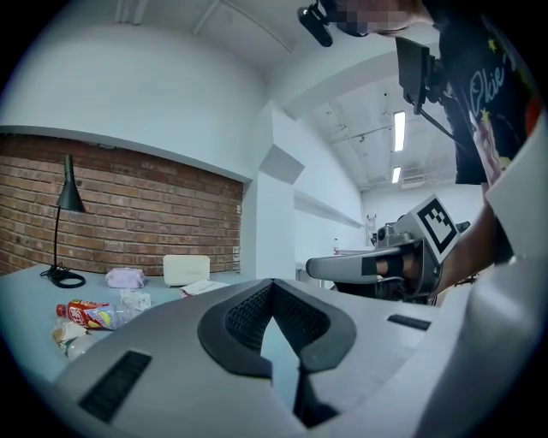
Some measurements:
Seen from the camera, of the spot at pixel [305, 196] and the spot at pixel [170, 257] the further one is the spot at pixel [305, 196].
A straight line from the spot at pixel [219, 190] to the spot at pixel [265, 263] would be 58.6 centimeters long.
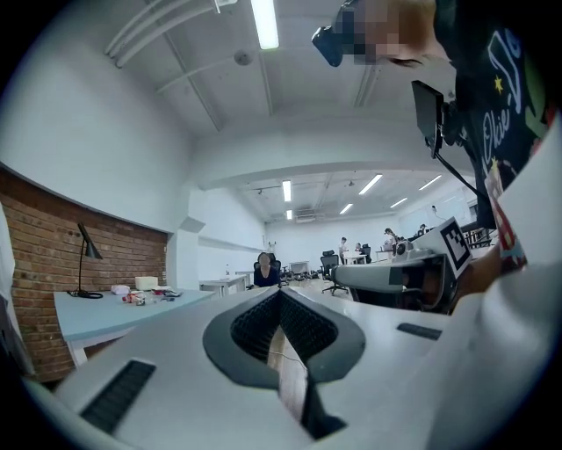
Seen from the camera, of the spot at pixel [299, 132] and the spot at pixel [172, 219] the further one is the spot at pixel [299, 132].
A straight line from the spot at pixel [250, 214] to the spot at pixel [226, 129] would be 313.9 centimeters long.
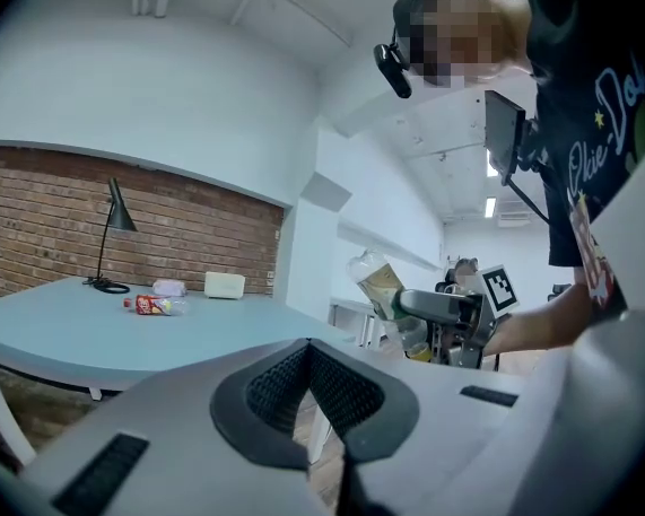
Seen from the camera, of the spot at pixel [417, 246] and the spot at pixel [227, 324] the further one is the spot at pixel [417, 246].
A straight line from the spot at pixel [458, 192] to the spot at pixel [417, 246] would be 193.4 centimeters long.
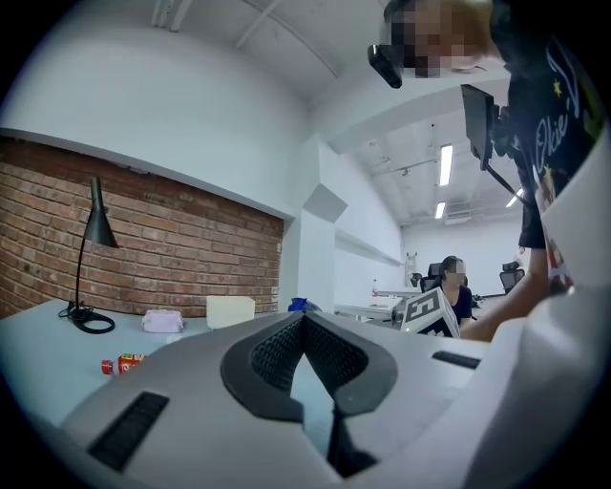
Seen from the camera, of the spot at pixel [294, 137] and the spot at pixel [413, 234] the further one is the spot at pixel [413, 234].
A straight line from the spot at pixel [294, 137] to the spot at pixel [413, 234] would be 518.7 centimeters long.
